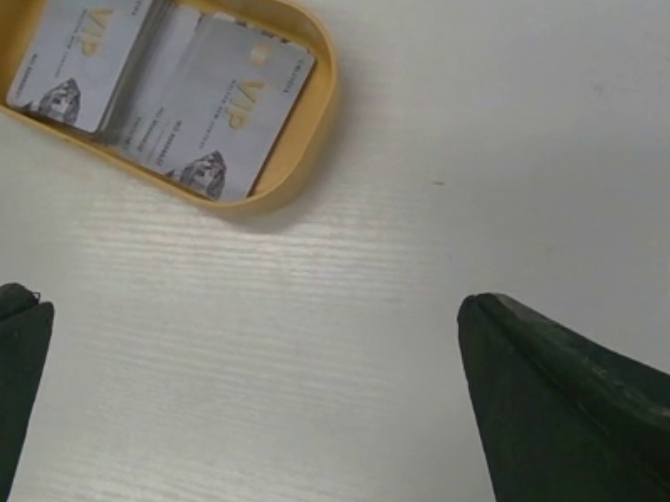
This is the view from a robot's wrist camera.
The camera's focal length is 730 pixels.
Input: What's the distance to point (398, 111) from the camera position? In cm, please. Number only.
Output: 35
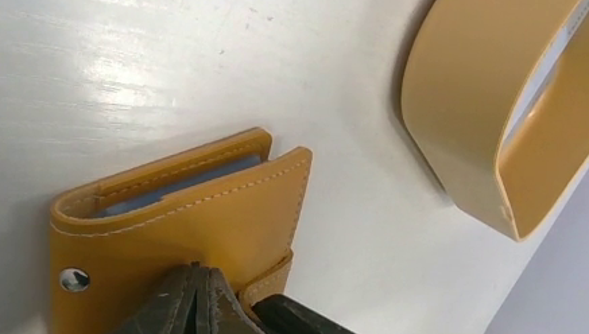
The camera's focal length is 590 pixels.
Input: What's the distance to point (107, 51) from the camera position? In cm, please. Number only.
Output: 11
